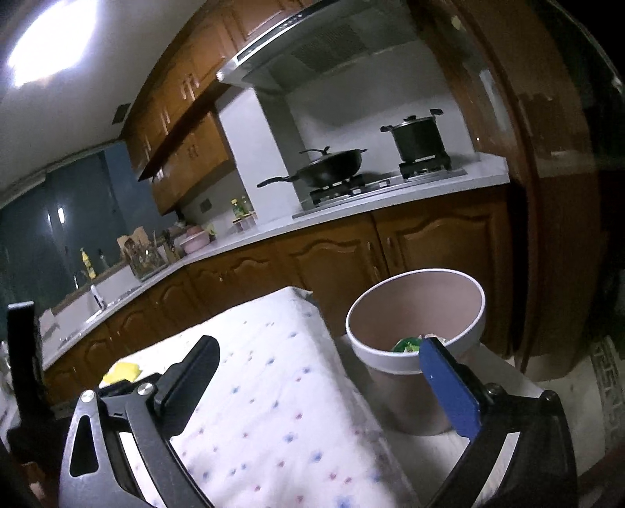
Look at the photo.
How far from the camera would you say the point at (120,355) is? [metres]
1.024 m
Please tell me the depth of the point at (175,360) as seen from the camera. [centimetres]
45.1 cm
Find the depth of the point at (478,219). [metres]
0.598 m
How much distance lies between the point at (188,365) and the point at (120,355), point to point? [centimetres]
156.0 cm
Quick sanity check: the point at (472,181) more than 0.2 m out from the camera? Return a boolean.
true
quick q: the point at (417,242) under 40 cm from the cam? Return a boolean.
false
